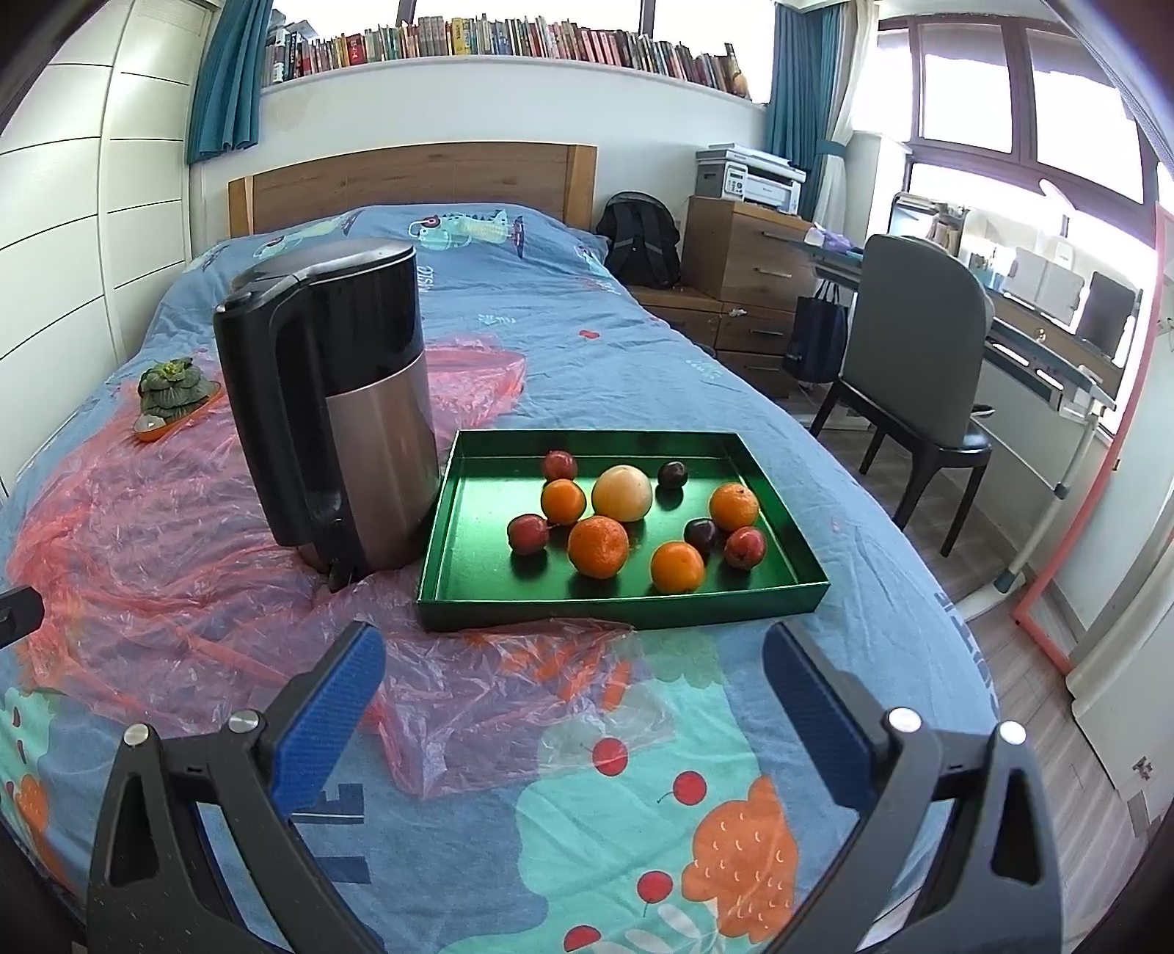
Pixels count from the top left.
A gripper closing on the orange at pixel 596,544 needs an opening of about 4.4cm.
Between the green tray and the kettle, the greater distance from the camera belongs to the green tray.
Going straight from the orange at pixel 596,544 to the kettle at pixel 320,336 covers 22.8cm.
